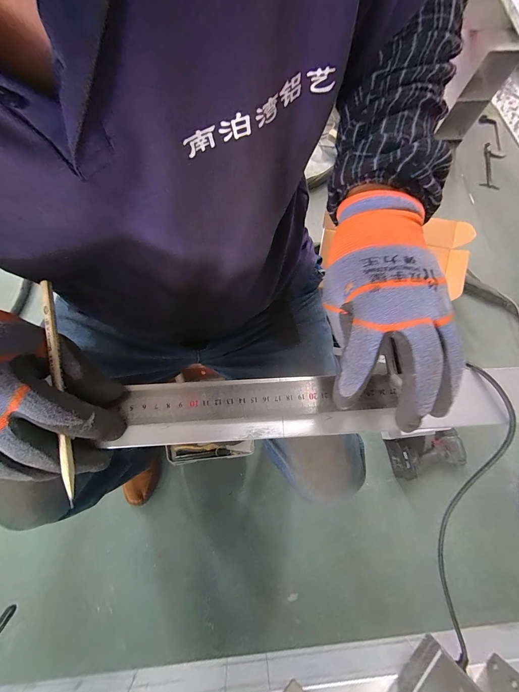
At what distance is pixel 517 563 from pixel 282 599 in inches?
26.81

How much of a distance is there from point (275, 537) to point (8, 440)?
857 millimetres

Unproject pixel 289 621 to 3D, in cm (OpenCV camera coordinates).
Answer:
(7.8, 72.5, 75.1)

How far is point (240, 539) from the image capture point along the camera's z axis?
82.0cm

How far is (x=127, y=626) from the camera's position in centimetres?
74.8

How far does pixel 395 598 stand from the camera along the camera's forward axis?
771 millimetres

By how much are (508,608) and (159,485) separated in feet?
3.355

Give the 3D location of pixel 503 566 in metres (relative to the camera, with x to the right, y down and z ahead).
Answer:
(0.703, 0.636, 0.820)

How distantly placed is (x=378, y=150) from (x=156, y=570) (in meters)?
1.039

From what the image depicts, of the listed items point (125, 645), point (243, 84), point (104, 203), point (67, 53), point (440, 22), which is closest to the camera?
point (67, 53)

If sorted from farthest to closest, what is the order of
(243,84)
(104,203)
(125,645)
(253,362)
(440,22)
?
(125,645) > (253,362) > (440,22) > (104,203) > (243,84)

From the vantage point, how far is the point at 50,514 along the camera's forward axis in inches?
14.91

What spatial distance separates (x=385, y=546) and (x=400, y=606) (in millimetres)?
133

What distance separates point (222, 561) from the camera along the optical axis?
0.798 meters

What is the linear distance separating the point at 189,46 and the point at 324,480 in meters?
0.468

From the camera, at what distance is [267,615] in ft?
2.456

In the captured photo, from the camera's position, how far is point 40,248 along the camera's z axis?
219 mm

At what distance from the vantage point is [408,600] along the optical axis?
2.507 feet

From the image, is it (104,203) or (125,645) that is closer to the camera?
(104,203)

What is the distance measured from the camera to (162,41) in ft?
0.432

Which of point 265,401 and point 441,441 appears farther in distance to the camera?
point 441,441

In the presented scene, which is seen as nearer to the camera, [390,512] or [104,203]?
[104,203]

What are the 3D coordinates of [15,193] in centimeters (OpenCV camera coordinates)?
(-15.0, -9.4, 17.6)
